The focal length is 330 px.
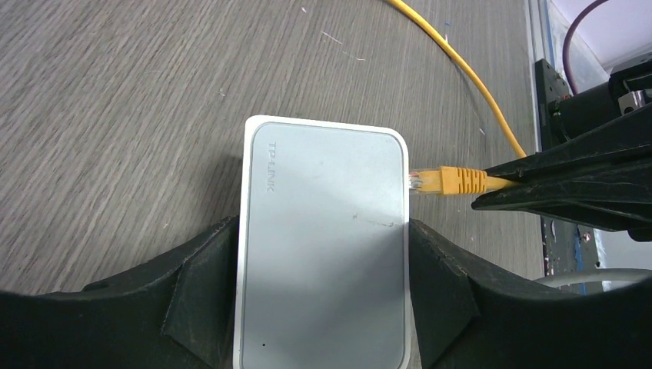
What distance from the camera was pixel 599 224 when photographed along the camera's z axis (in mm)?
168

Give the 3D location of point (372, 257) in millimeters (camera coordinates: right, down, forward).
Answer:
(18, 27, 129)

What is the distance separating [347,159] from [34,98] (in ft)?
0.40

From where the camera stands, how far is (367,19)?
0.26 meters

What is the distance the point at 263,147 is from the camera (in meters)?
0.13

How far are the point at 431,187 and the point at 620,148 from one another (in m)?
0.07

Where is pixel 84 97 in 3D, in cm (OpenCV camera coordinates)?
(-9.8, -3.6, 13.3)

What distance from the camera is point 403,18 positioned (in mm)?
285

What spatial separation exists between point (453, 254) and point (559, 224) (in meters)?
0.32

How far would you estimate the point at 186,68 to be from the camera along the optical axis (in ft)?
0.53

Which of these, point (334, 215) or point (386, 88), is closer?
point (334, 215)

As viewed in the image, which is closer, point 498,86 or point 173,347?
point 173,347

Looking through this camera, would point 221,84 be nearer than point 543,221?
Yes

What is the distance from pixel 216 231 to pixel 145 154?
5.1 centimetres

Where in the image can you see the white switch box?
(323, 231)

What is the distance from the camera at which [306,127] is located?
0.428ft

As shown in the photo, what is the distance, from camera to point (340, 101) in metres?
0.21

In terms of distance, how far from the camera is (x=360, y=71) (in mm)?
233
